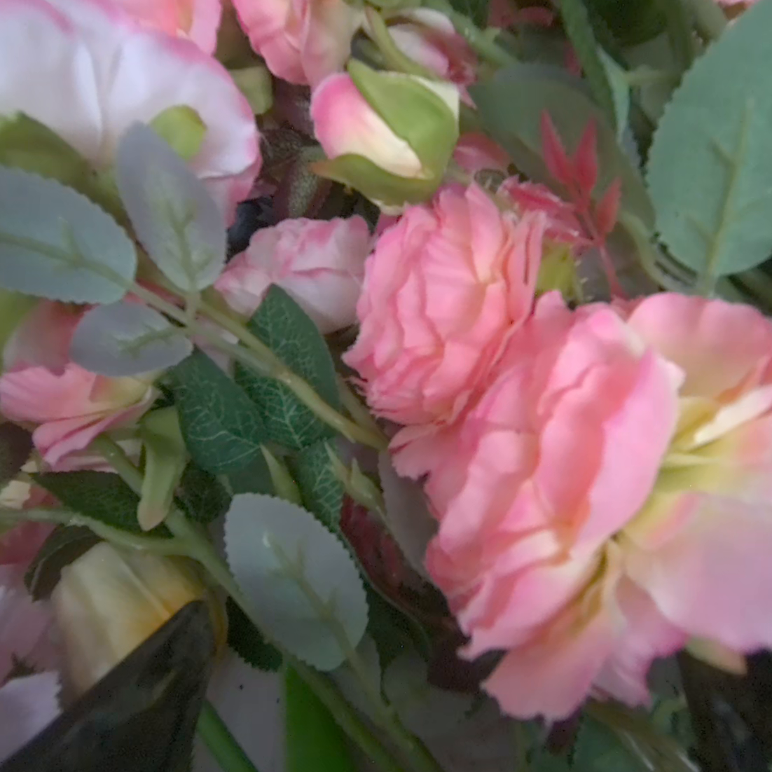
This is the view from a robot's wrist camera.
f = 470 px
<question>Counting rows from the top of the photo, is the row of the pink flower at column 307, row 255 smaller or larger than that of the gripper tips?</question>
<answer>smaller</answer>
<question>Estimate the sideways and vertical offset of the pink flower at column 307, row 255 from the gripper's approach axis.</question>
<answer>left 3.5 cm / up 5.6 cm</answer>
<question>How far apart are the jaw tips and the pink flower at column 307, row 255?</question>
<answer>8.7 cm</answer>
